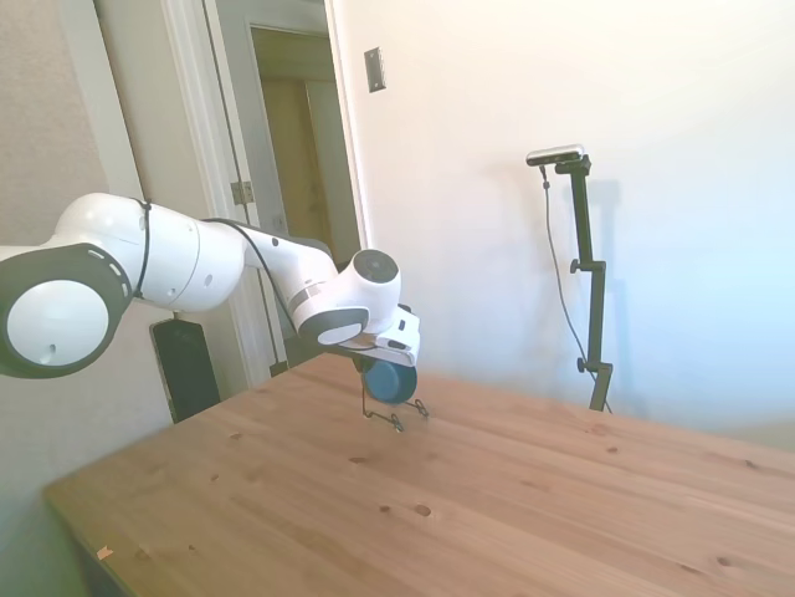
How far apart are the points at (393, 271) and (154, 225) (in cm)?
34.0
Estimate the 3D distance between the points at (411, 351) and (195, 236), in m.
0.441
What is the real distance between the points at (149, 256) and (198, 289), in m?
0.065
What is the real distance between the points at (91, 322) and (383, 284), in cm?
39.8
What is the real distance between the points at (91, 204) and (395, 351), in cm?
54.4
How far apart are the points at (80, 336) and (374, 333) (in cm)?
47.7
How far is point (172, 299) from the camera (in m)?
0.526
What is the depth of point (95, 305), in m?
0.398
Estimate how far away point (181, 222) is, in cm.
52.2
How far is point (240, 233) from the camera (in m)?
0.638
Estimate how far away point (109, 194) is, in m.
0.480
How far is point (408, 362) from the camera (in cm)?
90.5
